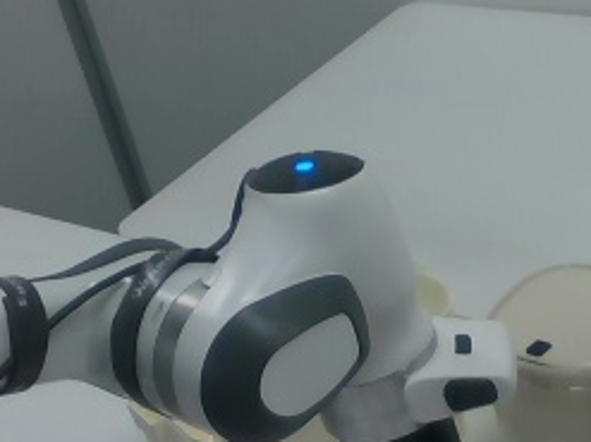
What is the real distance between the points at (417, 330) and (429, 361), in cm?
2.1
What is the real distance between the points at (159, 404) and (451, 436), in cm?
20.1
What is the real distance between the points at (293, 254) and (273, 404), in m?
0.09
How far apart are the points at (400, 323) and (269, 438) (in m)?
0.11
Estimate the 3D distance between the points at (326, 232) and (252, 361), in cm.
8.8
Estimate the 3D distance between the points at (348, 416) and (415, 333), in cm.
6.7
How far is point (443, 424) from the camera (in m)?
0.92
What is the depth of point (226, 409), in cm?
79.2
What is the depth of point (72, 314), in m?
0.85
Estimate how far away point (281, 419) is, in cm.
80.5
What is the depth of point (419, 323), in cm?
88.3
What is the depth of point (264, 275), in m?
0.80
